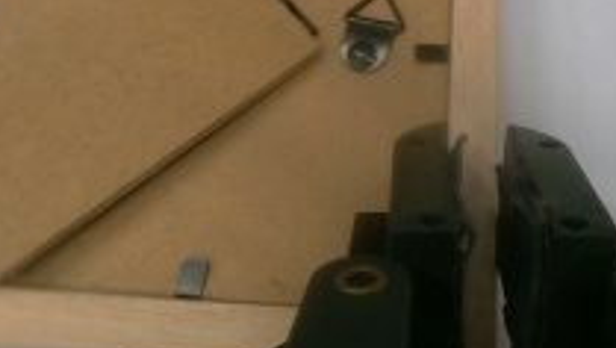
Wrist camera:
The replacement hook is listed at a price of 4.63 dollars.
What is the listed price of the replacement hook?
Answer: The listed price of the replacement hook is 4.63 dollars.
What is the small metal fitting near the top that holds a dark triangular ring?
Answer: A hanging bracket
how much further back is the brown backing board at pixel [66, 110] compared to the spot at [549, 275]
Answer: 1.6 inches
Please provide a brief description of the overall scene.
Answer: The photo shows the back of what appears to be a picture frame, with a brown backing board, a light wooden border, small metal tabs and a hanging bracket. A flat brown panel with a diagonal edge lies over part of the backing. Black gripper jaws are positioned on either side of the border at the right.
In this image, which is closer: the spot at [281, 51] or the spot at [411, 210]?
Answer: the spot at [411, 210]
